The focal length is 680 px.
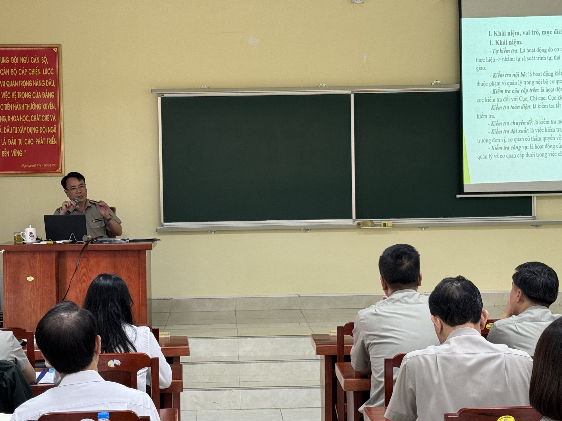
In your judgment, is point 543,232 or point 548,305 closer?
point 548,305

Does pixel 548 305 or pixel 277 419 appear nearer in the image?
pixel 548 305

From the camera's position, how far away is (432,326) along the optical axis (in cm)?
283

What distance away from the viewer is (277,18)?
6522mm

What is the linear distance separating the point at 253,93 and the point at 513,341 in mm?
4349

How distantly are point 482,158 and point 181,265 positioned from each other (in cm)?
308

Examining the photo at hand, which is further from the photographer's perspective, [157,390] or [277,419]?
[277,419]

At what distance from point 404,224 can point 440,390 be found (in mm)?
4609

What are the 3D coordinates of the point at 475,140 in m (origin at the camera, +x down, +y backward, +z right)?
(-0.67, -6.58, 1.86)

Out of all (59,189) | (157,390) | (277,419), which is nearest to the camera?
(157,390)

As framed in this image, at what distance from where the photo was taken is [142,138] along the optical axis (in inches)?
256

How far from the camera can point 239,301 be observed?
656 cm

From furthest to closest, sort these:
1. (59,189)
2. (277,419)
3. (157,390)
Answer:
(59,189) > (277,419) > (157,390)

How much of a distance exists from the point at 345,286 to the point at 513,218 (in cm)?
175

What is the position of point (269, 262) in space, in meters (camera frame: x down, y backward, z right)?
(0.51, -6.60, -0.11)

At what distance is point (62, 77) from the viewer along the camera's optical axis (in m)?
6.38

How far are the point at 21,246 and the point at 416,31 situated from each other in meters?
4.15

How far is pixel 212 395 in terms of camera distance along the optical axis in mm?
4798

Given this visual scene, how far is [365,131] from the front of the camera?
6.61 m

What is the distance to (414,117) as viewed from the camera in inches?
260

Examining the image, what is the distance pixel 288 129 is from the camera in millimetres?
6562

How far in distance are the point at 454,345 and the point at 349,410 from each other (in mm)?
1067

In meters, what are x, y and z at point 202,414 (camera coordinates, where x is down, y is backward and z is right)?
(1.41, -4.65, -0.54)
